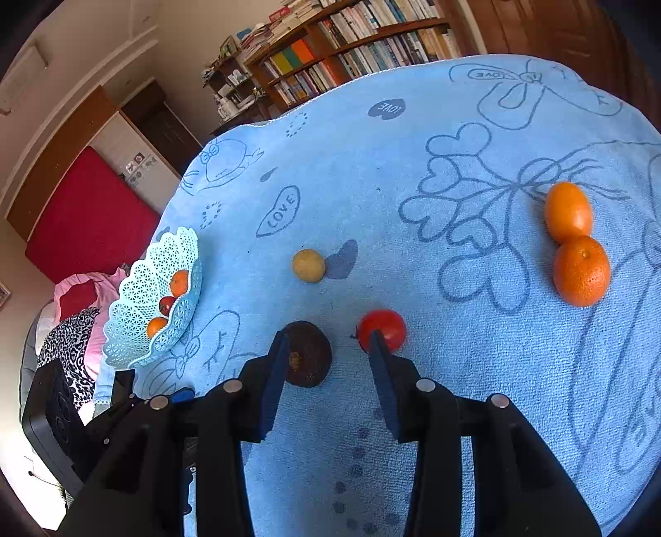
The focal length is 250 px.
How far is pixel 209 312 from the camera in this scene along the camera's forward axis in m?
0.258

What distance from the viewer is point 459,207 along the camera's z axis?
173 mm

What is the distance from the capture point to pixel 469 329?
0.412ft

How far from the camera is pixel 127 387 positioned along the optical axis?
0.820 feet

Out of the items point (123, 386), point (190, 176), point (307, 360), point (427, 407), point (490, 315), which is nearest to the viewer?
point (427, 407)

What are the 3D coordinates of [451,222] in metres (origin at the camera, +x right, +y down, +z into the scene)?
(0.091, -0.036, 0.169)

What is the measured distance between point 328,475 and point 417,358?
3.37 inches

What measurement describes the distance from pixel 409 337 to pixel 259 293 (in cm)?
14.6

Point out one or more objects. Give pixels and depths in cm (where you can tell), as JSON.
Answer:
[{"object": "tan fruit", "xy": [309, 265], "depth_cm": 19.4}, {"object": "small red fruit", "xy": [385, 329]}]

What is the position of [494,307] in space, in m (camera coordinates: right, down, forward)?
(0.096, 0.020, 0.122)

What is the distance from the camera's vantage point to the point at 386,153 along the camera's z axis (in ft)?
0.842

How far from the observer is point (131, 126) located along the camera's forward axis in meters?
2.332

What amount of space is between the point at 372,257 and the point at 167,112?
6.267 metres

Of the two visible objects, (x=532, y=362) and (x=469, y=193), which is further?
(x=469, y=193)

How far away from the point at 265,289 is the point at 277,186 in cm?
17.1

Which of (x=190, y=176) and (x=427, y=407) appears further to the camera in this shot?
(x=190, y=176)

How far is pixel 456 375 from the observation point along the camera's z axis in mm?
116

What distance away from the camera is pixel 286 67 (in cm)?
145.6
